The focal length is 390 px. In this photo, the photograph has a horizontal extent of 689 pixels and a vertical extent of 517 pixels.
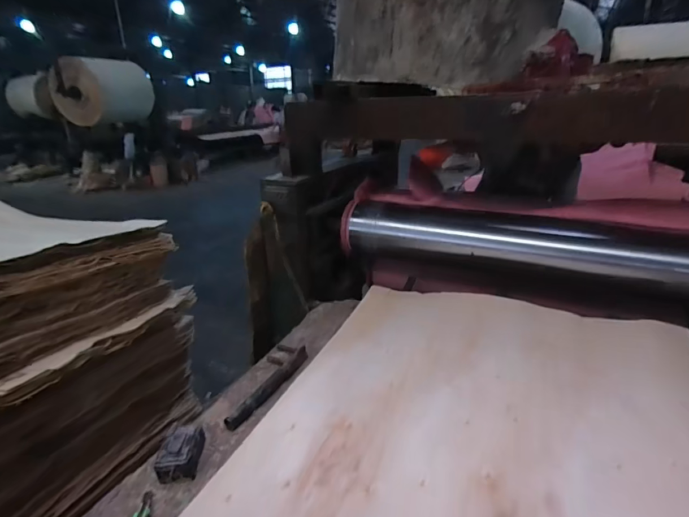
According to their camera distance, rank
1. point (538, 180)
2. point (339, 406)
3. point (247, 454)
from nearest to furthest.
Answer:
point (247, 454) → point (339, 406) → point (538, 180)

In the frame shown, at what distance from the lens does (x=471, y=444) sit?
76.8cm

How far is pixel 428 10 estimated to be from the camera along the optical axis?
3.760ft

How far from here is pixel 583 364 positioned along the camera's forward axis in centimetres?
90.2

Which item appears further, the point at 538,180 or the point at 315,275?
the point at 538,180

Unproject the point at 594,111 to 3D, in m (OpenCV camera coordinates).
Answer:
(0.607, -0.358, 0.966)

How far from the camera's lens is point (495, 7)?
3.709ft

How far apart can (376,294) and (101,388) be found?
2.941 feet

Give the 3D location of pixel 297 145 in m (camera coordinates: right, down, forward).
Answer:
(-0.173, -0.410, 1.427)

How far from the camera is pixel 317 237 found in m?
1.55

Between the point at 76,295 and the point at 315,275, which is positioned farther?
the point at 315,275

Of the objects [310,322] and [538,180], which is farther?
[538,180]

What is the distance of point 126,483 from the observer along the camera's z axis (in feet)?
2.68

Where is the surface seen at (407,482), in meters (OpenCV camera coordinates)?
(0.113, 0.403, 0.707)

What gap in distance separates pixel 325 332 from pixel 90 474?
853 millimetres

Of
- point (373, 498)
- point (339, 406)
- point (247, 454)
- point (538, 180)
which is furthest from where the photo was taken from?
point (538, 180)

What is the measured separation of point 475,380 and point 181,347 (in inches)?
42.25

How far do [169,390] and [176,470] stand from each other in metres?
0.72

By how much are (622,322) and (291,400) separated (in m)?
0.84

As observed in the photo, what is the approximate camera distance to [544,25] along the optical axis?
1.22 m

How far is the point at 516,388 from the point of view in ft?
2.87

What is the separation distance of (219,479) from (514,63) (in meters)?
1.32

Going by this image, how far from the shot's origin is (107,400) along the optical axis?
48.06 inches
